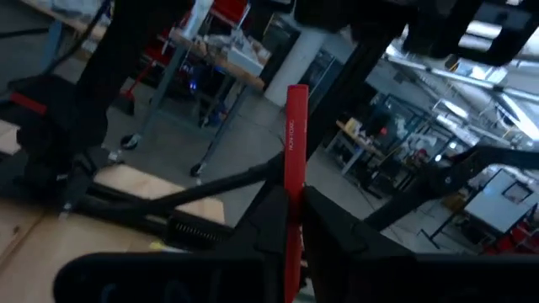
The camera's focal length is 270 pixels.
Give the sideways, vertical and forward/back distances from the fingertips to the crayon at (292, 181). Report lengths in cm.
0.2 cm to the left, 0.8 cm up, 0.1 cm forward
